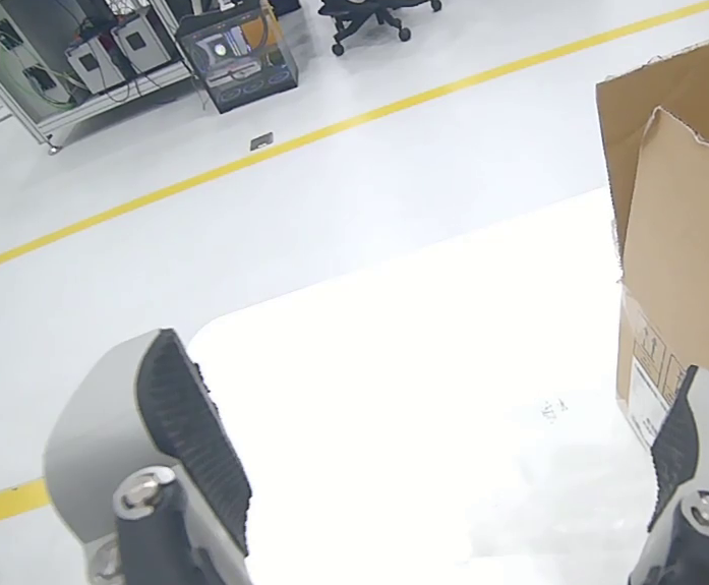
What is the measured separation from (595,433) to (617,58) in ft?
7.118

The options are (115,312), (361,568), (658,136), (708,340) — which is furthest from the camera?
(115,312)

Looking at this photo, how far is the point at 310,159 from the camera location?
7.366 feet

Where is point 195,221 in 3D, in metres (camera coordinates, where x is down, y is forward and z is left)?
(-0.294, 2.209, 0.659)

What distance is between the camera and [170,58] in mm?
3141

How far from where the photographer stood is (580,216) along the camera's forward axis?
573mm

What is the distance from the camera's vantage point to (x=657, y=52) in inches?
76.39

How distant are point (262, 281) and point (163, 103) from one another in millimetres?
2103

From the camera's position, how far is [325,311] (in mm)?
624

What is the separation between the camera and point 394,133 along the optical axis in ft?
7.078

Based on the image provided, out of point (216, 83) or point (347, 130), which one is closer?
point (347, 130)

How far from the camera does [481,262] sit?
22.94 inches

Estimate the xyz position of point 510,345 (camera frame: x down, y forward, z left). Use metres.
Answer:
(0.054, 0.489, -0.162)

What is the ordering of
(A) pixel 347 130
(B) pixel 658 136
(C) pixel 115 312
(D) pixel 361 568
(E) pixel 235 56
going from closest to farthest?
(B) pixel 658 136, (D) pixel 361 568, (C) pixel 115 312, (A) pixel 347 130, (E) pixel 235 56

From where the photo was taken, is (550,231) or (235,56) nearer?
(550,231)

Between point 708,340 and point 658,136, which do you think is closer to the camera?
point 708,340

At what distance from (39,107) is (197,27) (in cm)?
125.4

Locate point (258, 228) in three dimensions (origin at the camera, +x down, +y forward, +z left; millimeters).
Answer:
(-245, 2008, 365)

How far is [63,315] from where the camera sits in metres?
2.067

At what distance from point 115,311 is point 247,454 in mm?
1633

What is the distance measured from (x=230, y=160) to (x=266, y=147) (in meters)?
0.184

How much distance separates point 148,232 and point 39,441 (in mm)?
991

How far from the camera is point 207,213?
2.226 meters
